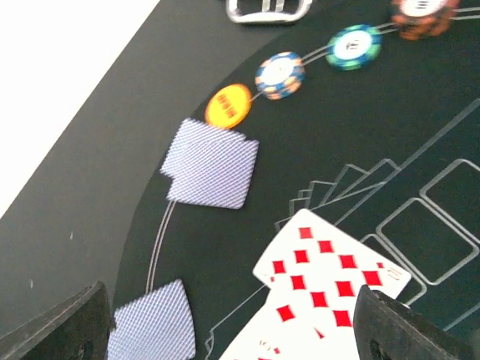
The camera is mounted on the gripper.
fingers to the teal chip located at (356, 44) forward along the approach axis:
8.6 inches.
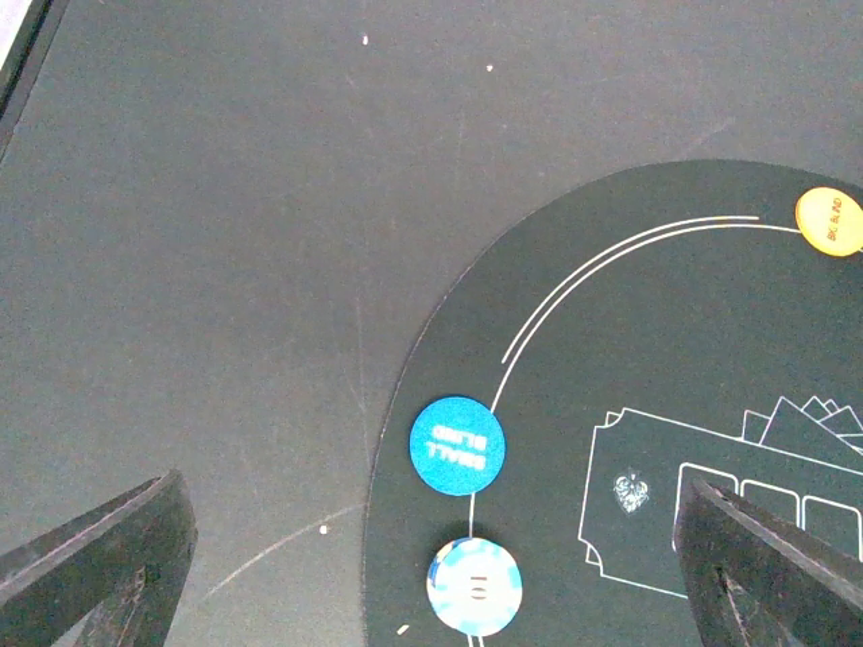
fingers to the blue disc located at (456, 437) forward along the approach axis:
5.7 inches.
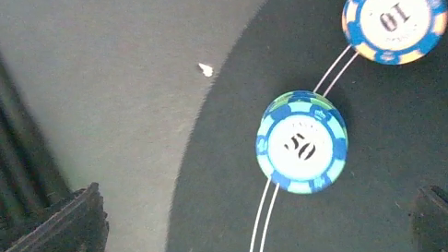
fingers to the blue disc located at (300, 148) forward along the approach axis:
2.3 inches.
